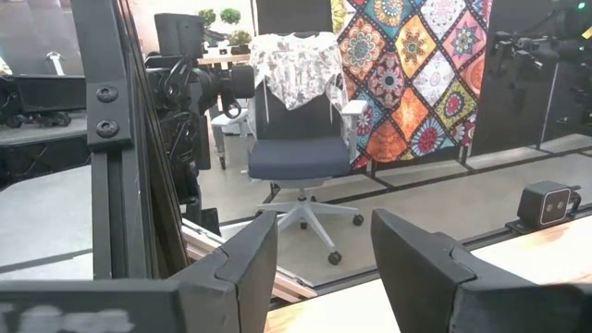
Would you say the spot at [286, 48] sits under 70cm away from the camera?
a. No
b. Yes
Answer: a.
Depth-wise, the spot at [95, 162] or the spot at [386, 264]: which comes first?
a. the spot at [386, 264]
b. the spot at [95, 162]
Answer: a.
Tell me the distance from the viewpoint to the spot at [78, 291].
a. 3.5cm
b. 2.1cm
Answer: a.
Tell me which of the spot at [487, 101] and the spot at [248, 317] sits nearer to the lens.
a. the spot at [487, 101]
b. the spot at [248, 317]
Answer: b.
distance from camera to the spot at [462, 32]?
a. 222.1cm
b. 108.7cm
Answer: a.
